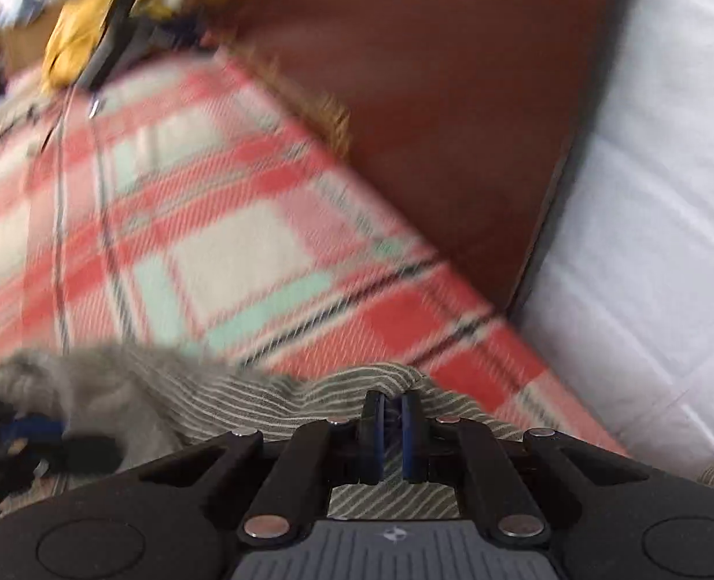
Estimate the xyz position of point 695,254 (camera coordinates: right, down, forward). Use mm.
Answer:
(130, -14, 129)

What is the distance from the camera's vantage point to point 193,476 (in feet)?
0.24

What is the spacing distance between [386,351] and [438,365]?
0.03m

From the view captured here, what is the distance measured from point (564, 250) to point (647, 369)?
0.07 m

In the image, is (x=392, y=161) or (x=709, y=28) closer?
(x=709, y=28)

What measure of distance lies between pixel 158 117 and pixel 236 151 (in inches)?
5.83

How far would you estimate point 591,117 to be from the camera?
5.74 inches

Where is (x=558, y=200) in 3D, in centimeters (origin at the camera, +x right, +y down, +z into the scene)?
(9.2, -4.2, 18.1)

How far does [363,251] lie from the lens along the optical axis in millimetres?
258

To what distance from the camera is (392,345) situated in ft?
0.71

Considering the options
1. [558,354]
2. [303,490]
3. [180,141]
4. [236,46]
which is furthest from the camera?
[236,46]

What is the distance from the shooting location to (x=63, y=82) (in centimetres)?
53.5

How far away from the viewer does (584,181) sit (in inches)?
6.55

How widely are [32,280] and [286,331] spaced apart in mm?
230

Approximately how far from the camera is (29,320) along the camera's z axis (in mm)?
248

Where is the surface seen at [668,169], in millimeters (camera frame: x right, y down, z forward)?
(115, -46, 127)

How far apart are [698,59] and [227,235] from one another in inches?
10.71

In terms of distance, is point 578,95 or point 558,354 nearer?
point 578,95

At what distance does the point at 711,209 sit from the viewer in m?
0.12

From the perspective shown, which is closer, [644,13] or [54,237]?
[644,13]

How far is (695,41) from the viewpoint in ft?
0.30

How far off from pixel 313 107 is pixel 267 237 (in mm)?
134

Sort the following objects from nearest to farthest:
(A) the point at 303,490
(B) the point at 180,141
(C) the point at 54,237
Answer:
1. (A) the point at 303,490
2. (C) the point at 54,237
3. (B) the point at 180,141
